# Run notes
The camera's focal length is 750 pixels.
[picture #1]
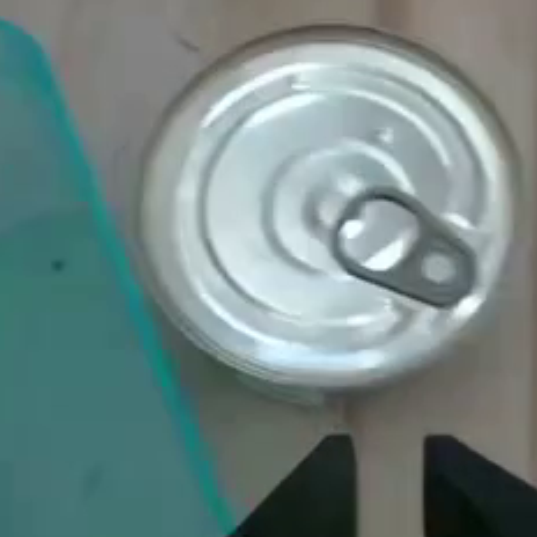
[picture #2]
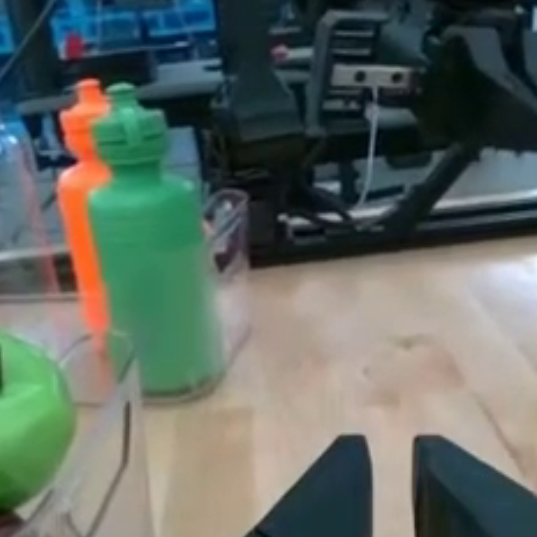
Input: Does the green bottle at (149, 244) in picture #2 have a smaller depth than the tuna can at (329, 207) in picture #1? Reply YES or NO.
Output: NO.
